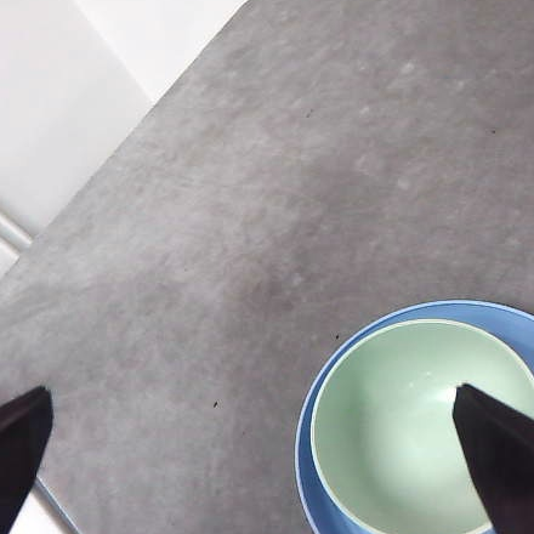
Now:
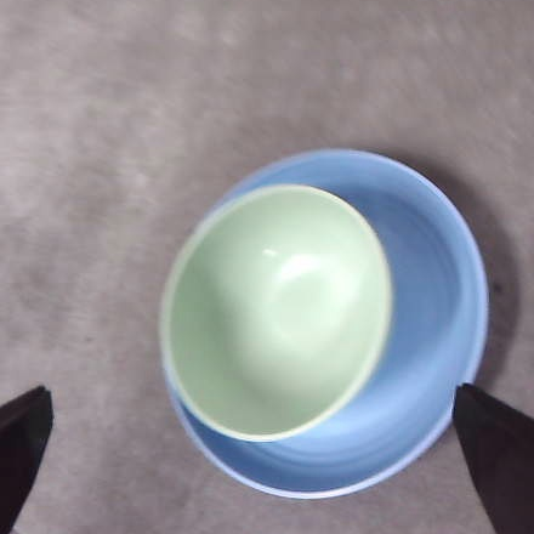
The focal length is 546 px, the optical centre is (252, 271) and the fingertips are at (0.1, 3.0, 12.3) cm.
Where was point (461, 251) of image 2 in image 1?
out of view
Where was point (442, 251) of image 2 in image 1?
out of view
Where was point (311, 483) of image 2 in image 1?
out of view
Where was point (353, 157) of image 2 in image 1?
[510, 313]
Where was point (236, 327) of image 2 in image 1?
[370, 431]
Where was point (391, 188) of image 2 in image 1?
out of view
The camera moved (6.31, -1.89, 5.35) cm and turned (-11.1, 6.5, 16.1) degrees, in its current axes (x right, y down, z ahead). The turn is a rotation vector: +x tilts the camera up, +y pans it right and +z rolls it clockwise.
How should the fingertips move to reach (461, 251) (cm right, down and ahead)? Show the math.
In image 1: out of view, so can't triangulate
Depth ~ 28.4 cm
Right of the camera = (x - centre x) * depth / focal length = (461 - 252) * 28.4 / 546 = 10.9 cm
Down from the camera = (y - centre y) * depth / focal length = (251 - 271) * 28.4 / 546 = -1.0 cm
From the fingertips = (right, down, depth) - fingertips = (10.9, -1.0, 28.4) - (0.1, 3.0, 12.3) = (10.8, -4.0, 16.1) cm
If I closed now, would that point be between the fingertips? no
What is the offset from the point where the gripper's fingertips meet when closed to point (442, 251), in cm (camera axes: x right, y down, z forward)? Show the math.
In image 1: out of view, so can't triangulate
Depth ~ 30.0 cm
Right of the camera = (x - centre x) * depth / focal length = (442 - 252) * 30.0 / 546 = 10.4 cm
Down from the camera = (y - centre y) * depth / focal length = (251 - 271) * 30.0 / 546 = -1.1 cm
From the fingertips = (right, down, depth) - fingertips = (10.4, -1.1, 30.0) - (0.1, 3.0, 12.3) = (10.3, -4.1, 17.7) cm
If I closed now, would that point be between the fingertips? no
